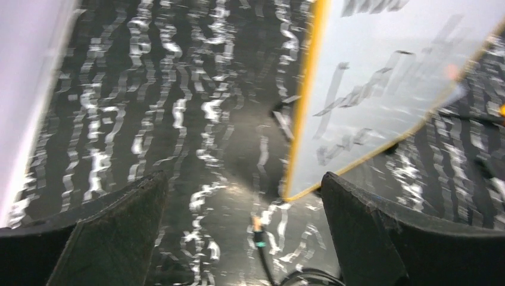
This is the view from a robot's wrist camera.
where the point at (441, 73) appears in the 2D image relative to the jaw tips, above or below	above
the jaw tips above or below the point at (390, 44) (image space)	below
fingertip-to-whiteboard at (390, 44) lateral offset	right: 113 mm
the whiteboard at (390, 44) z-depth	198 mm
